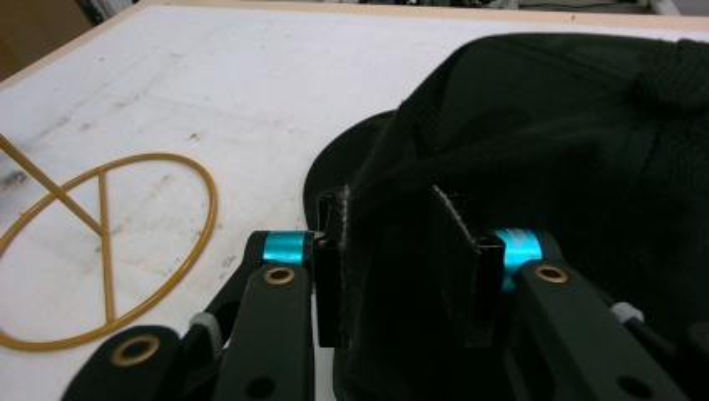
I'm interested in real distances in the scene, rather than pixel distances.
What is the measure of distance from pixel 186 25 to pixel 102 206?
325 mm

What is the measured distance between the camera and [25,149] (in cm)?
34.3

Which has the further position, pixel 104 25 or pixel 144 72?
pixel 104 25

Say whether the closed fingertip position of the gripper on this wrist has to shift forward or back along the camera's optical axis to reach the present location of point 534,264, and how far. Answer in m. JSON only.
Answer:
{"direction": "back", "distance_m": 0.040}

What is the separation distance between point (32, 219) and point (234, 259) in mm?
180

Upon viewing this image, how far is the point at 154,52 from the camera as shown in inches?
17.51

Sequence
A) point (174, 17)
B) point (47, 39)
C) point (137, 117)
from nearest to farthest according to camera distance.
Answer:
1. point (137, 117)
2. point (174, 17)
3. point (47, 39)

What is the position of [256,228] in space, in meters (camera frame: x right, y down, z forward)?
(-0.064, 0.019, 0.241)

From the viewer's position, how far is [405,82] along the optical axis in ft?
1.081

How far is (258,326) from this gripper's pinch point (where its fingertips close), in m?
0.061

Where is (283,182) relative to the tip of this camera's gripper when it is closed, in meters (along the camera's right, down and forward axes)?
(-0.060, -0.019, 0.153)

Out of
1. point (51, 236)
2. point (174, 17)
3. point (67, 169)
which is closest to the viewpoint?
point (51, 236)

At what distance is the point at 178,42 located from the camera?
45.5cm

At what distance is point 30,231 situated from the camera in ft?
0.877

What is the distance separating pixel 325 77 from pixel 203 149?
0.440ft

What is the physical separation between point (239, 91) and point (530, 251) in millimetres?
339

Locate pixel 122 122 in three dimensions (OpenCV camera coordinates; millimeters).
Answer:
(-224, -75, 350)

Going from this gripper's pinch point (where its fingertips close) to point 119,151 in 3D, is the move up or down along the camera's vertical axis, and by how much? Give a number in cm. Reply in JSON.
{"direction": "up", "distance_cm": 5.0}

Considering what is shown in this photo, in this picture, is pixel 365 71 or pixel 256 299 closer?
pixel 256 299

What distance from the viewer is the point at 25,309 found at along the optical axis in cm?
22.2

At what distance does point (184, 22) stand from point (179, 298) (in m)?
0.434

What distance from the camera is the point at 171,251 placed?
237mm

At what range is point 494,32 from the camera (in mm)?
368

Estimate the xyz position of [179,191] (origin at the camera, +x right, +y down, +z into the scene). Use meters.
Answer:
(-0.132, -0.007, 0.274)

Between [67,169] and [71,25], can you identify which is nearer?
[67,169]

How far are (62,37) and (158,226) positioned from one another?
1826 millimetres

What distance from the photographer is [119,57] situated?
17.69 inches
